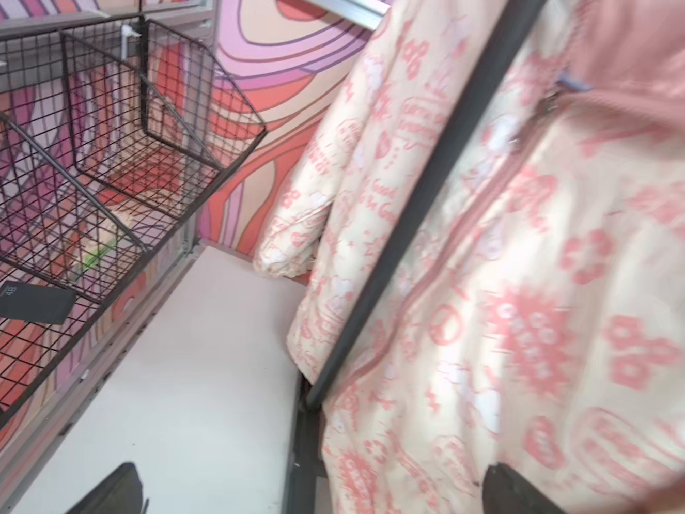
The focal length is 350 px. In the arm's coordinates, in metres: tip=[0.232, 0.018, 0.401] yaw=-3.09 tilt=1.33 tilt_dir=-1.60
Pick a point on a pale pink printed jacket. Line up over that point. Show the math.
Pale pink printed jacket: at (579, 344)
Spot straight below the gripper: below the image
Error right in the image ≈ 0.160 m
Error up in the image ≈ 0.087 m
Image right, in the arm's axes = (cos(yaw), sin(yaw)) = (cos(-3.09), sin(-3.09)) = (-0.999, -0.052)
Image up, in the arm's axes = (-sin(yaw), cos(yaw)) = (0.052, -0.999)
Move = error right · image right + error up · image up = 0.160 · (-0.999, -0.052) + 0.087 · (0.052, -0.999) = (-0.155, -0.095) m
Target = tip + move = (0.232, 0.018) + (-0.155, -0.095) = (0.077, -0.077) m
Distance to move = √((-0.155)² + (-0.095)²) = 0.182 m
Lined up before the move (within 0.02 m)? 0.182 ≥ 0.02, so no
